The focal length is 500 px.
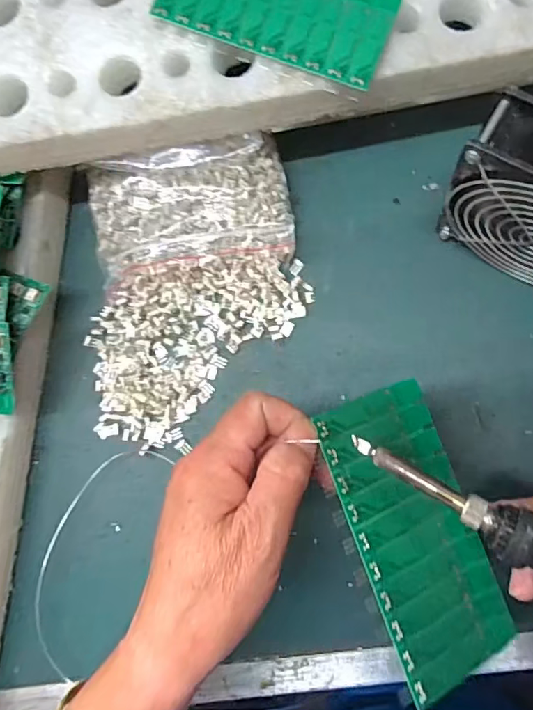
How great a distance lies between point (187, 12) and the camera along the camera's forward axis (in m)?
0.284

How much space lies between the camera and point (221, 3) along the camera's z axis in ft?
0.918

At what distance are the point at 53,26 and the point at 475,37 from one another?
0.840 feet

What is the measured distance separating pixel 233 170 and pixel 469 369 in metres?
0.217

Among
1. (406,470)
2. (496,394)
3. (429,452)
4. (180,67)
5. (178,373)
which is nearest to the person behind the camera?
(406,470)

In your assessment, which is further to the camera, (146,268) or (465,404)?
(146,268)

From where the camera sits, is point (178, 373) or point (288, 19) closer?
point (288, 19)

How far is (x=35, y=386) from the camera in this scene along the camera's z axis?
0.380 meters

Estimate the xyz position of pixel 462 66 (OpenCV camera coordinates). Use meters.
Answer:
(0.116, -0.171, 0.268)

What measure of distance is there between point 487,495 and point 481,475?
13 mm

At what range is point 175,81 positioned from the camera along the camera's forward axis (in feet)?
0.961

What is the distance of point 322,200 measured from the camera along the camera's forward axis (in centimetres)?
36.3

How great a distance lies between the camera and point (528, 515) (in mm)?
195

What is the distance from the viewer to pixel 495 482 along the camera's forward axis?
0.315 metres

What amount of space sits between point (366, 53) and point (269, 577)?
274mm

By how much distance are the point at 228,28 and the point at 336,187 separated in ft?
0.428

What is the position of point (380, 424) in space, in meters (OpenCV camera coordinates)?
(0.058, 0.035, 0.252)

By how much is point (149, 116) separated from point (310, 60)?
10.1 cm

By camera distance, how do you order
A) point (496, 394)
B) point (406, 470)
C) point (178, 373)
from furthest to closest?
1. point (178, 373)
2. point (496, 394)
3. point (406, 470)

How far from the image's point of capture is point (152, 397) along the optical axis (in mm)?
359

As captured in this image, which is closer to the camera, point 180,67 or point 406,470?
point 406,470

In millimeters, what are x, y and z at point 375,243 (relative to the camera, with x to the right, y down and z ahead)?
(80, -82, 351)

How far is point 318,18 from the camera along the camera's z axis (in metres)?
0.269
